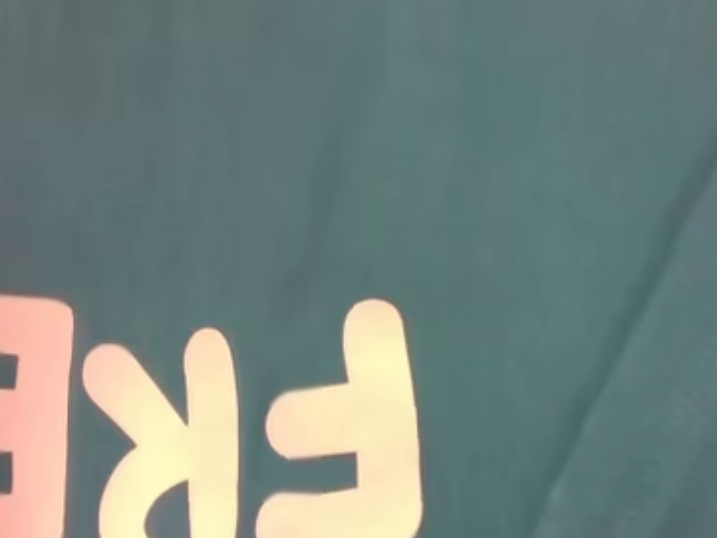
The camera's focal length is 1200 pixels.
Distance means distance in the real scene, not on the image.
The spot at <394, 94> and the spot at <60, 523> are 11 centimeters apart.
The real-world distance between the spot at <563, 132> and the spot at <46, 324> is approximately 12 centimeters.
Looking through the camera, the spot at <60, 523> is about 25 centimeters away.
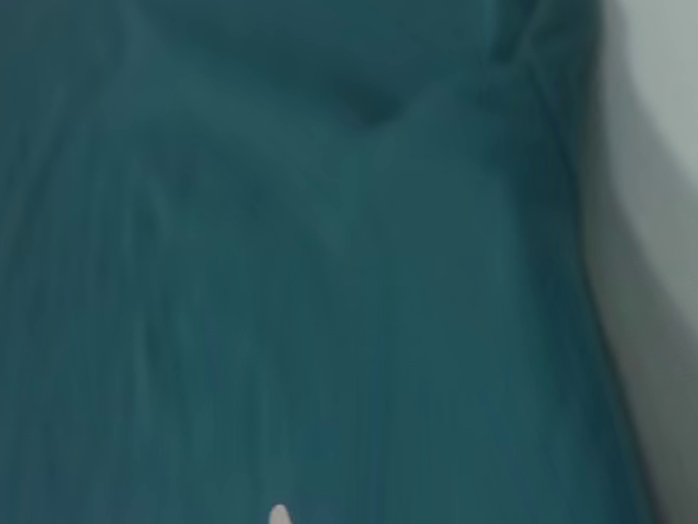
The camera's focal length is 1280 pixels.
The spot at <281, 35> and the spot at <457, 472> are 19 centimeters apart.
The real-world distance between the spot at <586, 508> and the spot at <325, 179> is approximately 15 centimeters.
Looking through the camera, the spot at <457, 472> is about 35 centimeters away.
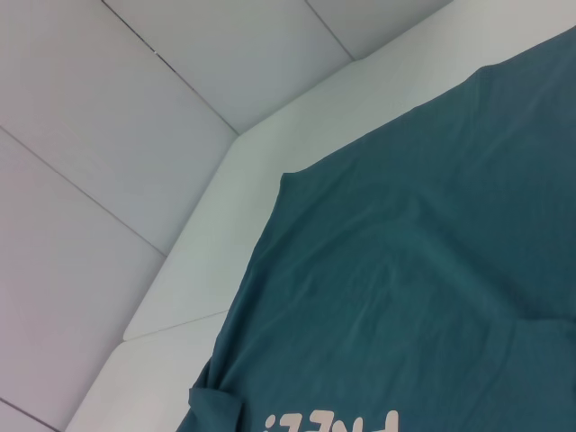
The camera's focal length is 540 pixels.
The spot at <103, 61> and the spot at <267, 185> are 53 centimeters apart.
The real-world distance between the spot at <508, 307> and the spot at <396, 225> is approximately 21 centimeters.
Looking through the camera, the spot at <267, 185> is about 106 centimeters away.
